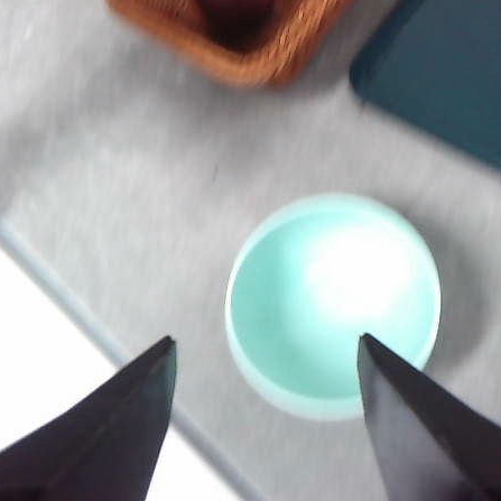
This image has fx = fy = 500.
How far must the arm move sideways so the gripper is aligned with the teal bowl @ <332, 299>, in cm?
Right by 4.4 centimeters
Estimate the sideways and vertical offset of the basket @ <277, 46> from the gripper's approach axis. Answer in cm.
Right by 0.8 centimeters and up by 6.5 centimeters
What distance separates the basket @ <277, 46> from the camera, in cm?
33.4 centimeters
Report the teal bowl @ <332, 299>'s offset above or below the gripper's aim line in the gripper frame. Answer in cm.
Down by 9.1 centimeters
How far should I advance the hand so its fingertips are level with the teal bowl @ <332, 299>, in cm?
18.9 centimeters
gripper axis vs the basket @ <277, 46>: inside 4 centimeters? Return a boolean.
False
